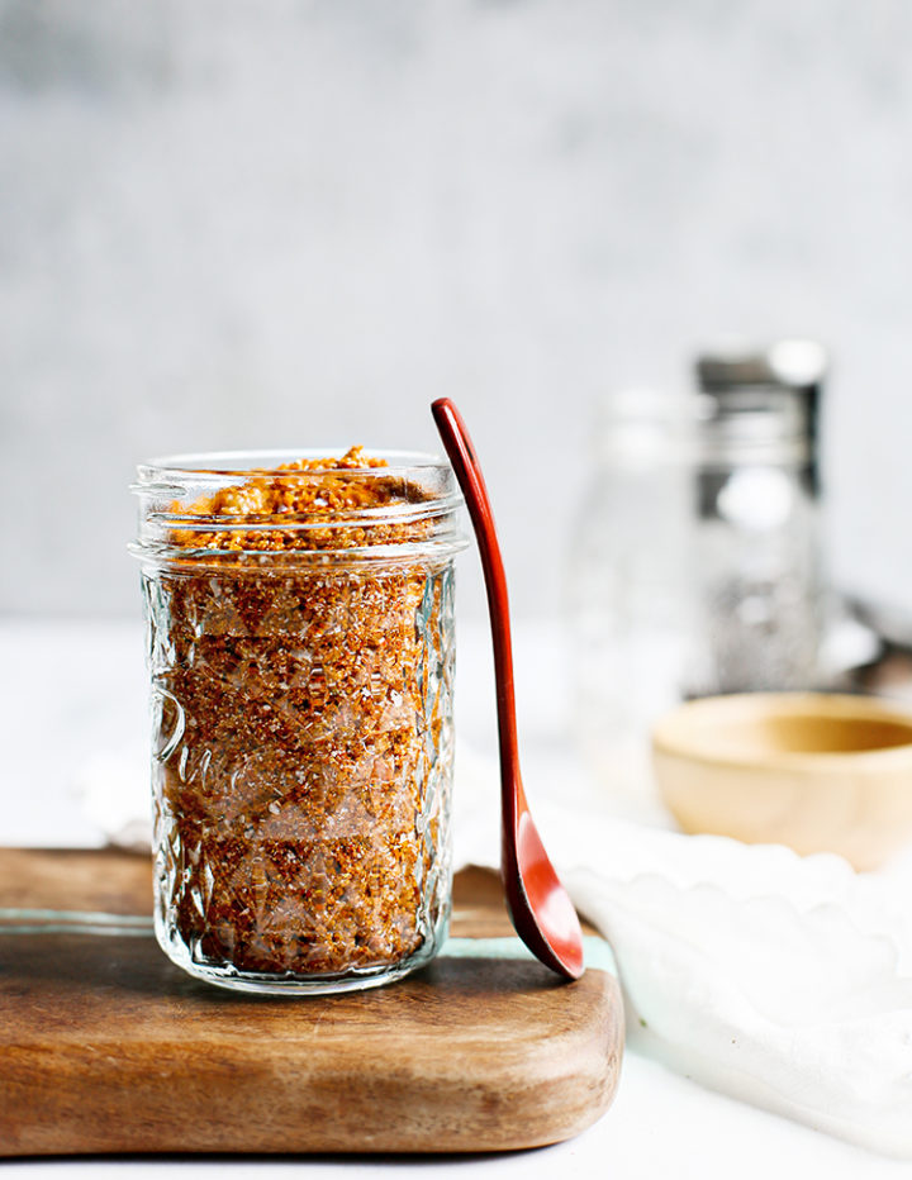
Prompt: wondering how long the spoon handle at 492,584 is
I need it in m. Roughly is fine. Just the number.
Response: 0.10

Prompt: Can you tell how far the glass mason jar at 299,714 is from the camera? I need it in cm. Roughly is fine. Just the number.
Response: 45

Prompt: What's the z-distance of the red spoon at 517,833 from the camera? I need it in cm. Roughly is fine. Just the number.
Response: 48

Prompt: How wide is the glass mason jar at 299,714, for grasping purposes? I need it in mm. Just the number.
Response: 68

